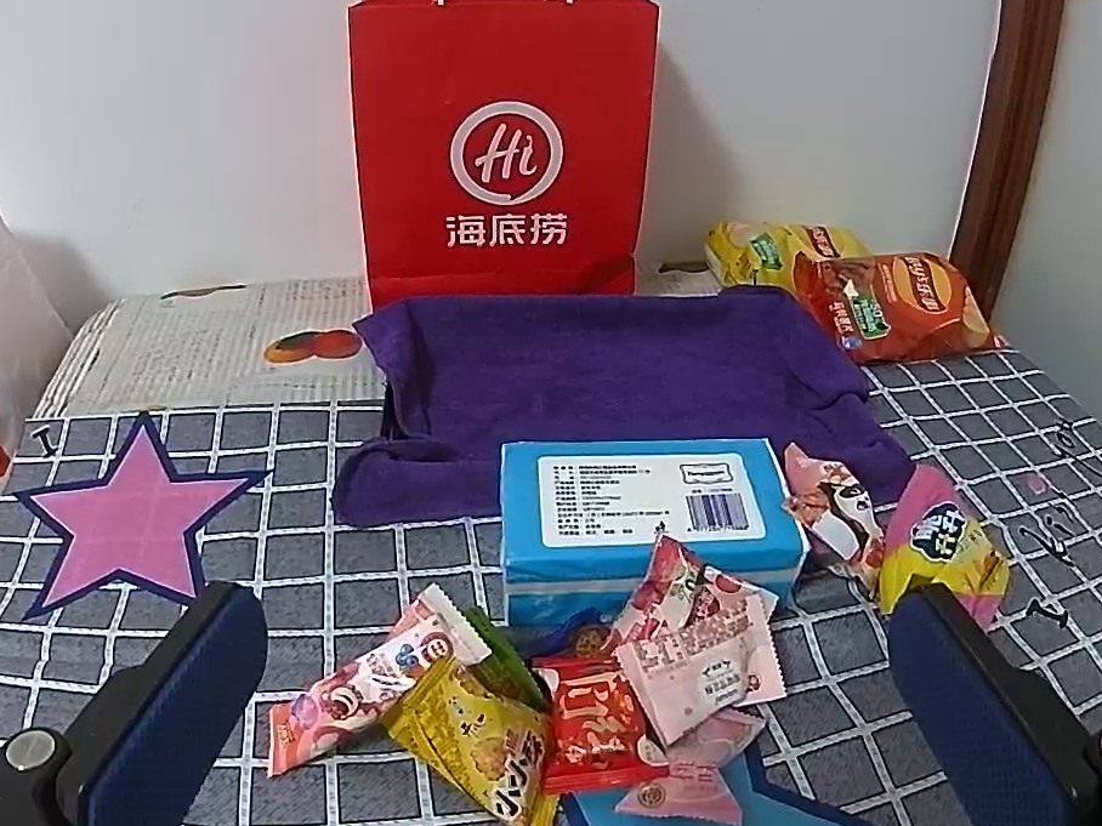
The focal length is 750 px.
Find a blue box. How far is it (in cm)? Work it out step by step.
Position in the image: (581, 505)
Edges: (503, 534), (802, 528)
Span in pixels = sqrt((802 - 503)**2 + (534 - 528)**2) = 299 px
Physical span ~ 15.4 cm
Depth = focal length * physical span / span in pixels = 750 * 15.4 / 299 = 38.6 cm
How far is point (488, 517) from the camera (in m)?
0.445
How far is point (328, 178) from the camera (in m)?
0.641
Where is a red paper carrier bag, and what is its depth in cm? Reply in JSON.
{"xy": [501, 110], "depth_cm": 52.1}
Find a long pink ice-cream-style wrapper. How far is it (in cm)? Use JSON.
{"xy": [339, 707], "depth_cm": 29.4}
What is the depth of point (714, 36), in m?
0.647
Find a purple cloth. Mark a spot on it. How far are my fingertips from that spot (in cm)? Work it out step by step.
Where the fingertips would meet: pixel (577, 570), depth ~ 13.1 cm
Purple cloth: pixel (481, 372), depth ~ 56.3 cm
Forward = object depth - fingertip depth = 56.3 - 13.1 = 43.2 cm
Right of the fingertips ~ -7.4 cm
Down from the fingertips ~ -3.7 cm
Total distance = sqrt(forward**2 + right**2 + down**2) = sqrt(43.2**2 + (-7.4)**2 + (-3.7)**2) = 44.0 cm
